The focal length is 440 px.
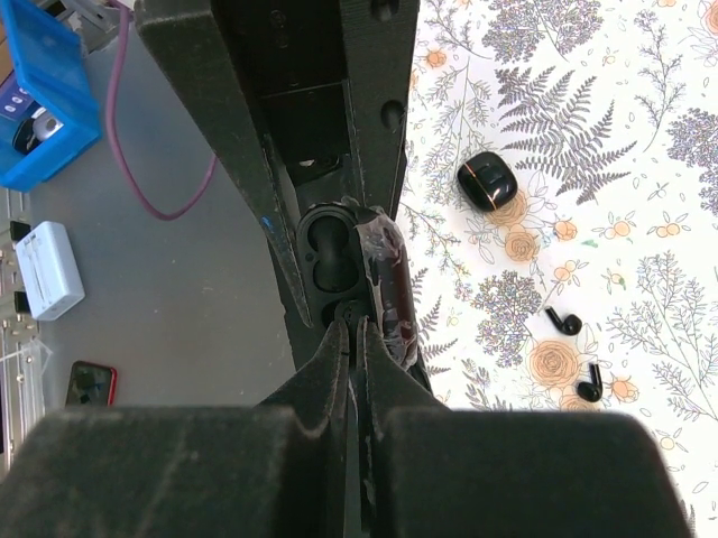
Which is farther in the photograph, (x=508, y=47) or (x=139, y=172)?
(x=139, y=172)

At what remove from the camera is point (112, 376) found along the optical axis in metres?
0.544

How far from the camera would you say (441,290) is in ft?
1.364

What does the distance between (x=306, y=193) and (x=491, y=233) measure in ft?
0.673

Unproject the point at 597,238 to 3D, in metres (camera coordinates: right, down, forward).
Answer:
(0.204, -0.031, 0.375)

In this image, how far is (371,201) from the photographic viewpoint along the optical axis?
0.516 ft

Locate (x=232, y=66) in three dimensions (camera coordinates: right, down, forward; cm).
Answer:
(-3.6, -5.9, 12.5)

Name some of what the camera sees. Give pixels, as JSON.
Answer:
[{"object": "tiny black earbud", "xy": [357, 315]}]

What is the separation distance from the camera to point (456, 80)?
1.451 feet

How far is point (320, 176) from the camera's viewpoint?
485 mm

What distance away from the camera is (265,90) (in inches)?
5.95

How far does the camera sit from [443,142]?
17.19 inches

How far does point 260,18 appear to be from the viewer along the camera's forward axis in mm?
128

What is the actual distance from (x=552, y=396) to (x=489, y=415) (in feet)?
1.249

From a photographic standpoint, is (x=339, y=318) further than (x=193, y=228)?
No

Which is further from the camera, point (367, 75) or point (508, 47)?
point (508, 47)

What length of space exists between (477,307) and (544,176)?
134 mm
